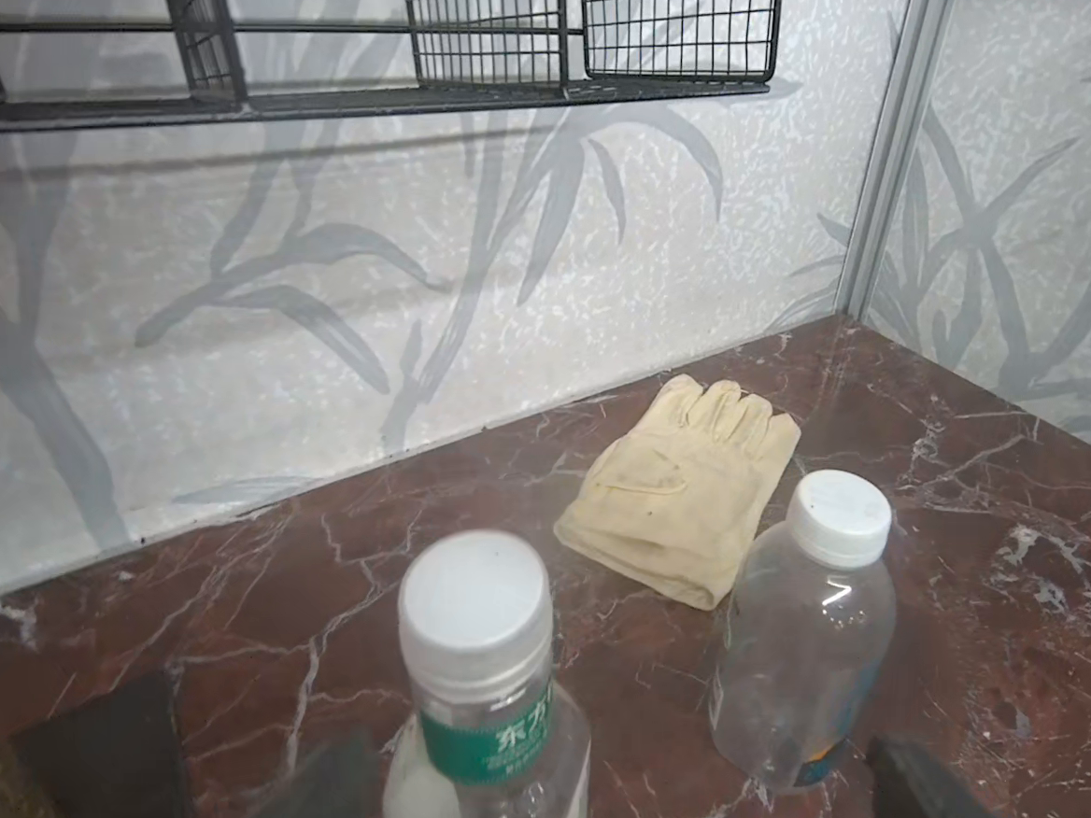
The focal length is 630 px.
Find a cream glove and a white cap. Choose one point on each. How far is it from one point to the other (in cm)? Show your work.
Cream glove: pixel (678, 489), depth ≈ 50.6 cm
White cap: pixel (473, 606), depth ≈ 16.2 cm
Offset across the image ≈ 8.8 cm
Depth offset = 50.6 - 16.2 = 34.4 cm
Straight-line distance = √(offset across the image² + depth offset²) = √(8.8² + 34.4²) = 35.5 cm
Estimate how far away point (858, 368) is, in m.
0.69
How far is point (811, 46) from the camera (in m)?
0.63
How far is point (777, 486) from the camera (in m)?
0.53
